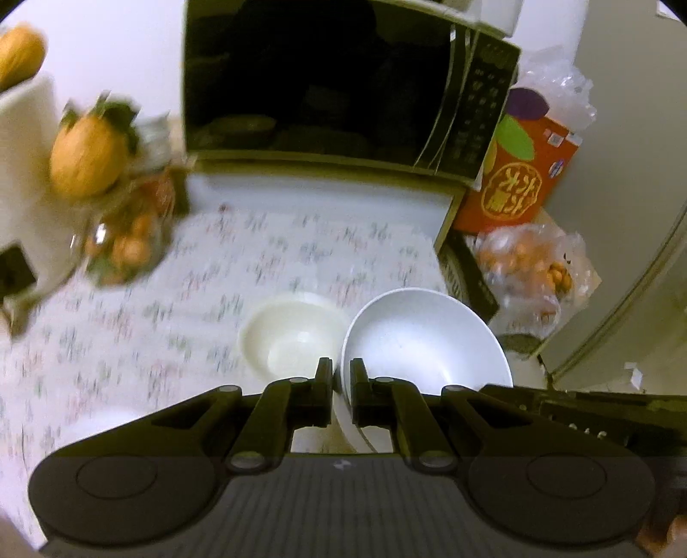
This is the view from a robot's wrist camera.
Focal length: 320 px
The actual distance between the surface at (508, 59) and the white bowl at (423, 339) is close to 42.0 cm.
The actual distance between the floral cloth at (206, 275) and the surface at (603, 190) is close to 81.3 cm.
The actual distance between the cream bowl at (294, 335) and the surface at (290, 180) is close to 27.0 cm.
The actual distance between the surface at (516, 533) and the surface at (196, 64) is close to 46.6 cm.
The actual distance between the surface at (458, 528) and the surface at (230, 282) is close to 40.2 cm.
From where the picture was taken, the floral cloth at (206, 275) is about 40.3 cm away.
